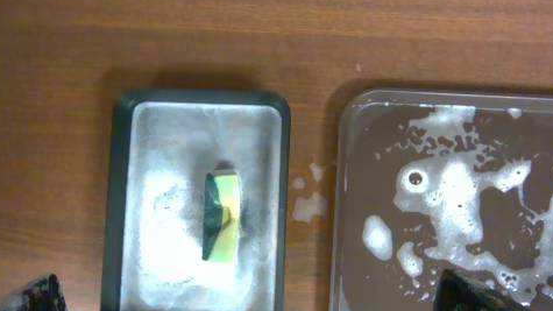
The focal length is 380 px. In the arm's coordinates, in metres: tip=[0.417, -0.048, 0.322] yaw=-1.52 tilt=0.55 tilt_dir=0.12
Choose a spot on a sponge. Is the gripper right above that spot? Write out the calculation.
Sponge: at (221, 223)
Where the gripper would land: (262, 217)
Offset right in the picture ≈ -0.040 m
Offset up in the picture ≈ -0.004 m
Picture right, in the arm's axes = (cos(yaw), sin(yaw)) = (cos(-1.52), sin(-1.52)) = (0.051, -0.999)
Picture up, in the arm's axes = (-sin(yaw), cos(yaw)) = (0.999, 0.051)
Move = offset right × picture right + offset up × picture up = -0.040 × (0.051, -0.999) + (-0.004) × (0.999, 0.051) = (-0.006, 0.040) m
Target = tip + move = (0.417, -0.048) + (-0.006, 0.040) = (0.411, -0.008) m
Distance to move = √((-0.006)² + 0.040²) = 0.040 m
Lined up (within 0.02 m)? 0.040 ≥ 0.02, so no
